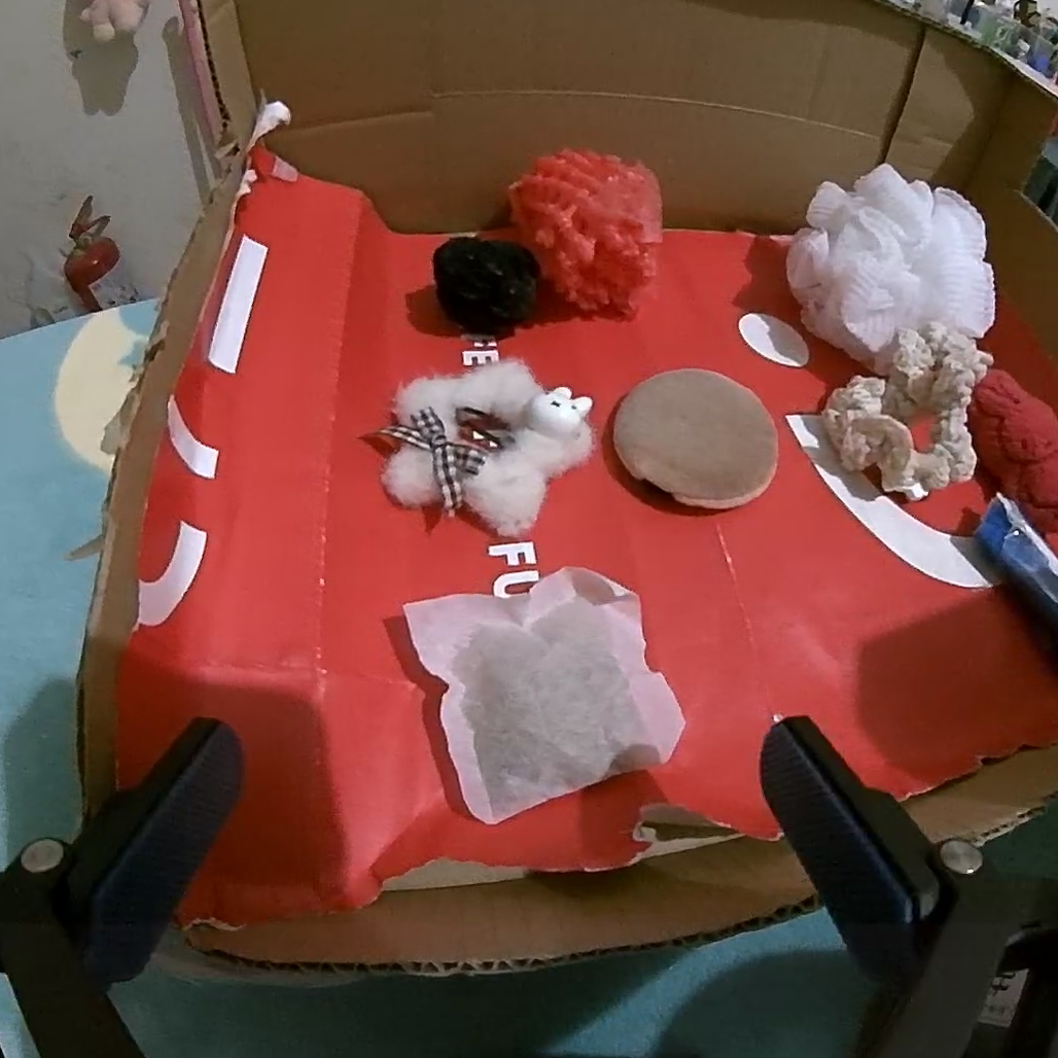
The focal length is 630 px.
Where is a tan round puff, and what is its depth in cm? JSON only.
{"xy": [695, 438], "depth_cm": 18.6}
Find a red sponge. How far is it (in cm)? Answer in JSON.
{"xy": [587, 241], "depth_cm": 18.8}
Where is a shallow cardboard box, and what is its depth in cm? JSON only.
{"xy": [602, 66], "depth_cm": 19.1}
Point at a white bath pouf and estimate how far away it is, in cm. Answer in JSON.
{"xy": [895, 267], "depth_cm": 18.3}
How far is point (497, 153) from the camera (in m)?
0.22
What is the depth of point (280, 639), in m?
0.14
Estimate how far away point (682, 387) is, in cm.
19.4
